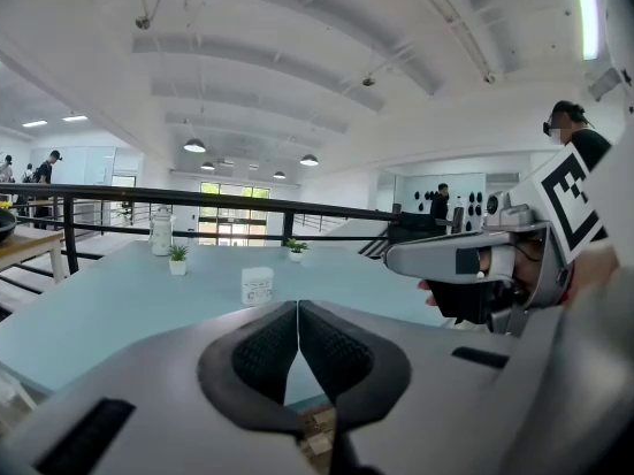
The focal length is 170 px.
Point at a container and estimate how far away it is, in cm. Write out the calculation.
Pixel: (257, 284)
Opposite edges: (242, 286), (272, 286)
Span in pixels = 272 - 242 = 30 px
Physical span ≈ 6.8 cm
Depth = focal length × physical span / span in pixels = 170 × 6.8 / 30 = 38.5 cm
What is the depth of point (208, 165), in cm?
550.3
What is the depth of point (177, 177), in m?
5.28
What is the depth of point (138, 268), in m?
0.42
